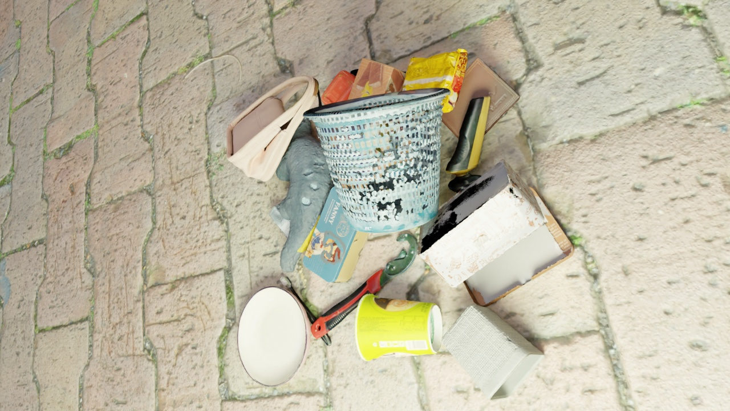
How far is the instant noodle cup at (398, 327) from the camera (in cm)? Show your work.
Edges: (355, 327), (442, 327)
Physical span ≈ 14.5 cm
Span in pixels = 442 − 355 = 87 px
Focal length ≈ 520 px
Distance = focal length × physical span ÷ span in pixels = 520 × 14.5 ÷ 87 = 86.7 cm
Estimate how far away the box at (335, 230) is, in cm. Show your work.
Edges: (335, 188), (303, 264)
Physical span ≈ 15.5 cm
Span in pixels = √((335 − 303)² + (264 − 188)²) = 82 px
Distance = focal length × physical span ÷ span in pixels = 520 × 15.5 ÷ 82 = 98.3 cm
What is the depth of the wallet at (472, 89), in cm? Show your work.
Edges: (499, 76), (450, 130)
Physical span ≈ 12.6 cm
Span in pixels = √((499 − 450)² + (130 − 76)²) = 73 px
Distance = focal length × physical span ÷ span in pixels = 520 × 12.6 ÷ 73 = 89.8 cm
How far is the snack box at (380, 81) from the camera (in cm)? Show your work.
Edges: (354, 79), (404, 79)
Physical span ≈ 9.4 cm
Span in pixels = 404 − 354 = 50 px
Distance = focal length × physical span ÷ span in pixels = 520 × 9.4 ÷ 50 = 97.8 cm
